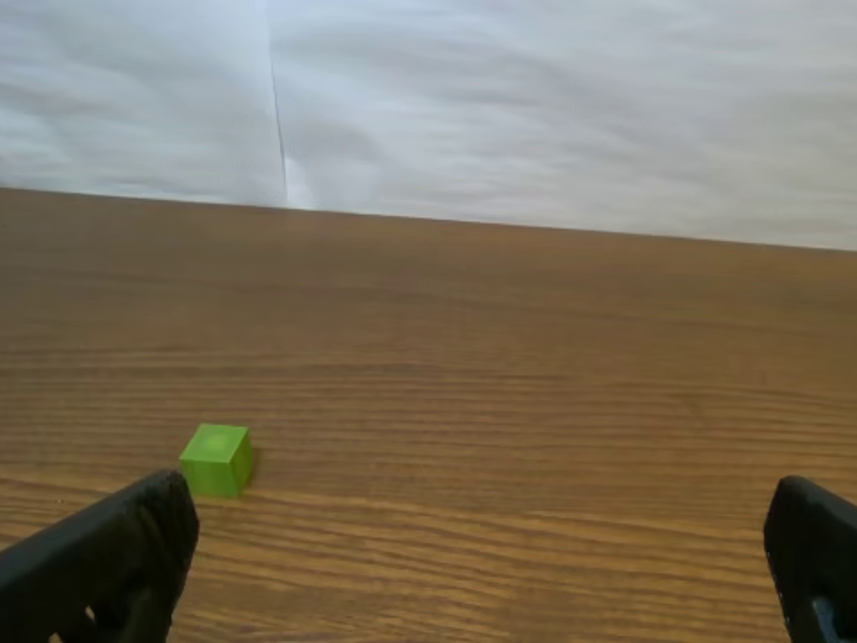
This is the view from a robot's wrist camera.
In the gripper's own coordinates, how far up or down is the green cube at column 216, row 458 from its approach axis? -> 12.9 cm down
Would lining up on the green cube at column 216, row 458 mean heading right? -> nope
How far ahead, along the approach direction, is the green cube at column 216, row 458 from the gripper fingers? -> approximately 15.8 cm
